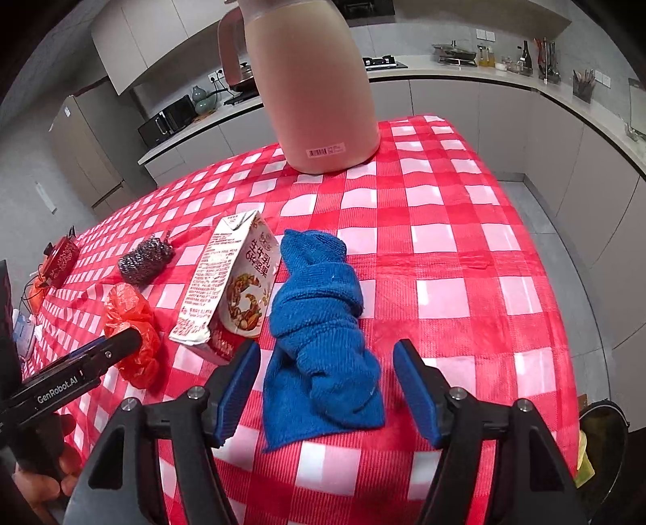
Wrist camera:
Where along the depth axis is the point at (368, 409), counting from the camera? Reply in plain English.
Depth: 4.4 inches.

In this image, is the blue cloth at (318, 335) over 2 inches away from the camera?
yep

Say whether the point at (128, 200) sits closer to the lens than the point at (488, 228) does.
nope

How far away does the point at (327, 112) sit from the point where this was shot? Reply in plain English.
Estimated at 8.3 inches.

How far off is the point at (134, 139) from whoever took this picture? Reply in plain English.
Maybe 57.4 inches.

Could you tell me how far apart the blue cloth at (318, 335) and the point at (496, 182) really are? Reply in plain English.
It's about 9.5 inches.

